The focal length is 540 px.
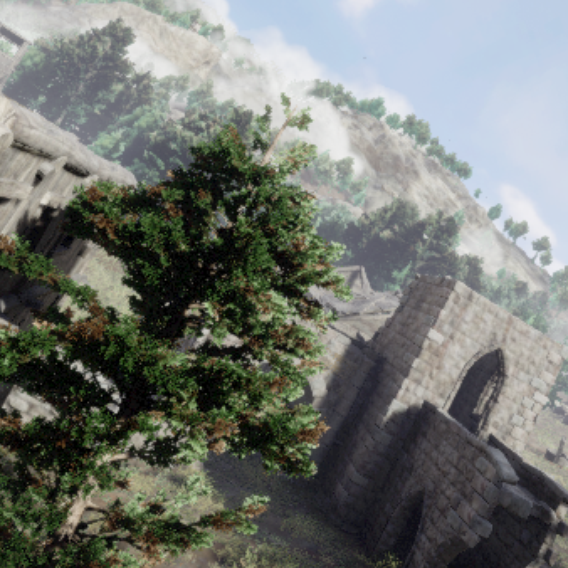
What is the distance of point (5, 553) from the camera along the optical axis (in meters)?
8.68

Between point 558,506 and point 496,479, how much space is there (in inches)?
130

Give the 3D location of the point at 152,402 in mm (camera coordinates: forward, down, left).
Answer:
(9875, 1878, 2050)

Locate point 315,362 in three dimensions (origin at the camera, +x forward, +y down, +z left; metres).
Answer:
(9.02, 1.22, -0.58)

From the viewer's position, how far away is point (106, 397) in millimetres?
8855

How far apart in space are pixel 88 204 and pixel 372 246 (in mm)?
52870

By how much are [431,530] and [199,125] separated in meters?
37.9

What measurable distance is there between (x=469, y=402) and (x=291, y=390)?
811 inches

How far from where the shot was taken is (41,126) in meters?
7.70

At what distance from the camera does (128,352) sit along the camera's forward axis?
6802 millimetres

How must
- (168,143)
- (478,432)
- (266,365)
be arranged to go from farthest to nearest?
(168,143), (266,365), (478,432)

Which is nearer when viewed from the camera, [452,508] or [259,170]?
[259,170]

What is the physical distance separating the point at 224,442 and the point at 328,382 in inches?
493

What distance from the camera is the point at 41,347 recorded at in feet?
25.0

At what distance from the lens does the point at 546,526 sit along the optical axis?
16569mm

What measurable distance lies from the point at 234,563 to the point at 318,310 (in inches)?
370

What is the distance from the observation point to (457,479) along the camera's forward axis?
54.3 ft

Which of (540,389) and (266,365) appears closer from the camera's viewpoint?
(540,389)

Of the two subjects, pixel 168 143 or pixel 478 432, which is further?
pixel 168 143

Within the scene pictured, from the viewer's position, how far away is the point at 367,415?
72.6 feet

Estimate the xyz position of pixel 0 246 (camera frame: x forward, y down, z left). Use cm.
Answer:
(869, -63, 396)

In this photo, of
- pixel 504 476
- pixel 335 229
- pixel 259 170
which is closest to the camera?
pixel 259 170

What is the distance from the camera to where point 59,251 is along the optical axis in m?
12.1
